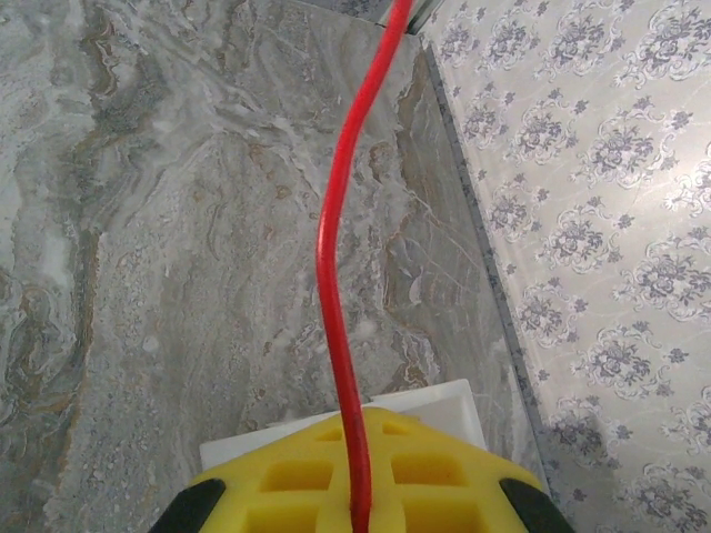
depth of the spot at (647, 60)
35.2 cm
Compare the spot at (399, 295) with the spot at (164, 343): which one is closer to the camera?
the spot at (164, 343)
I'd like to know the distance between the spot at (399, 295) and the spot at (660, 180).
23.6 cm
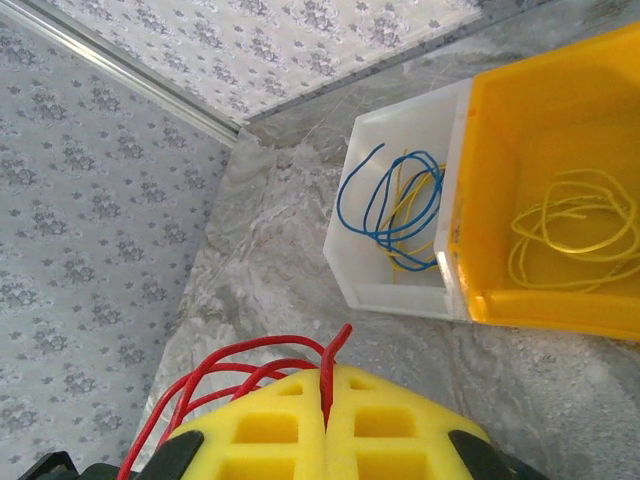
depth of the spot at (274, 267)
53.2 cm
Compare the spot at (563, 273) with the spot at (112, 191): which one is closer to the camera?
the spot at (563, 273)
I'd like to know the distance between the spot at (227, 375) and the spot at (112, 191).
39.3 cm
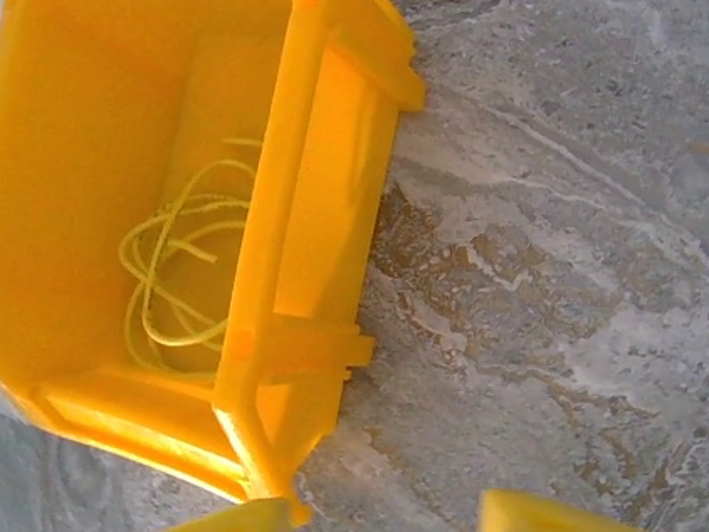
depth of the spot at (422, 354)
22.1 cm
Compare the spot at (19, 331) with the spot at (387, 22): which one is closer to the camera?
the spot at (387, 22)
I'd like to know the distance between the spot at (387, 22) and the spot at (19, 331).
16.1 cm
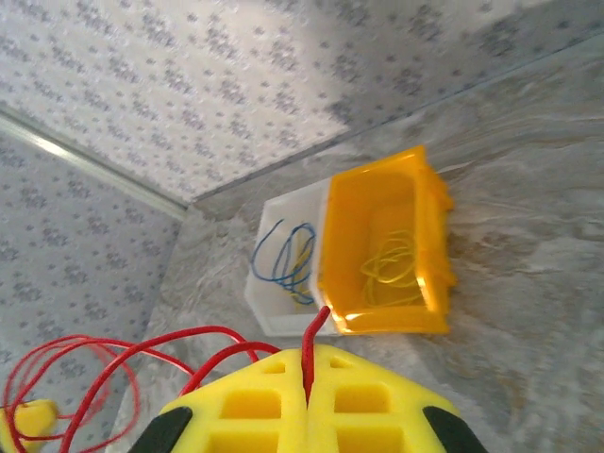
depth of the spot at (37, 205)
73.9 cm
Compare the spot at (456, 314) with the spot at (270, 329): which one is closer to the camera?
the spot at (456, 314)
I'd like to know the distance between the spot at (37, 205) and the spot at (413, 356).
76.8 cm
